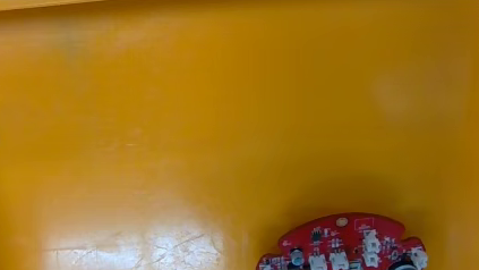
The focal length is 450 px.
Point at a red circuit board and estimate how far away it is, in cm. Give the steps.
Location: (356, 236)
Edges: (257, 266), (398, 261)
Size in pixels = sqrt((398 - 257)^2 + (266 - 261)^2) = 141 px
Actual size: about 7.7 cm
Distance from the camera = focal length * actual size / size in pixels = 450 * 7.7 / 141 = 24.6 cm
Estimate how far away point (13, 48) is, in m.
0.206
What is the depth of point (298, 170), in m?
0.230
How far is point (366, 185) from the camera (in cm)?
23.3
